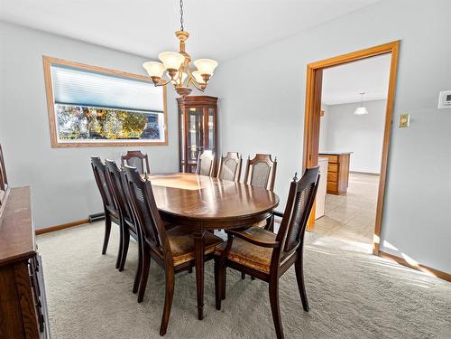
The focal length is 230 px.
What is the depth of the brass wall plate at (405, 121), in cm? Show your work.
Edges: (404, 113), (404, 128)
Actual span ≈ 13.6 cm
Apparent span = 128 - 113 = 15 px
Distance = focal length × actual span / apparent span = 230 × 13.6 / 15 = 208.5 cm
